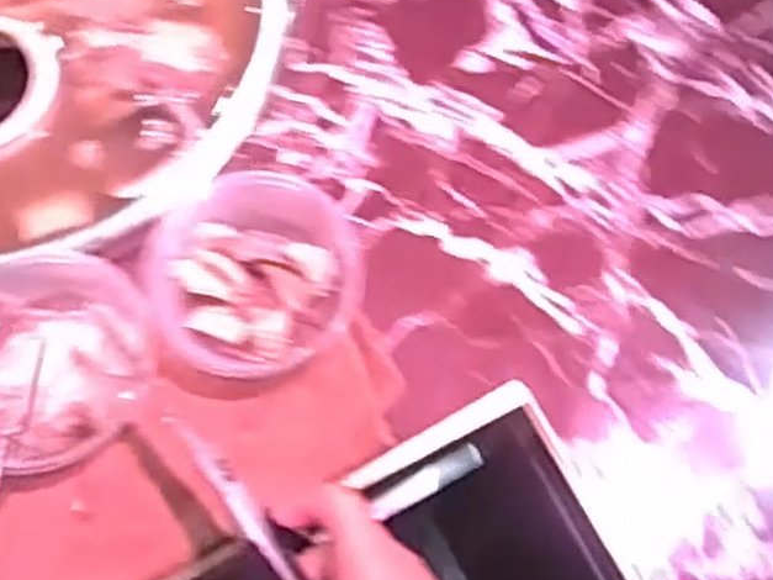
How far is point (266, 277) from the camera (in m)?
0.628
